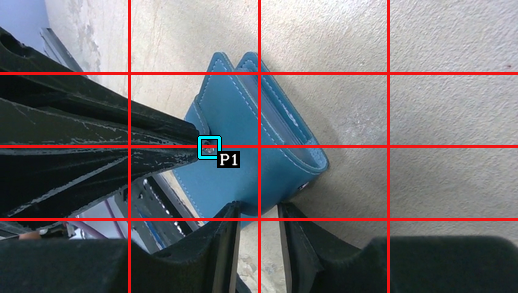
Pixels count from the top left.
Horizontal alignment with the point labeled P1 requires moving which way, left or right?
My answer: left.

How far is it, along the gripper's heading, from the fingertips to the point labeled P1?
Around 0.031 m to go.

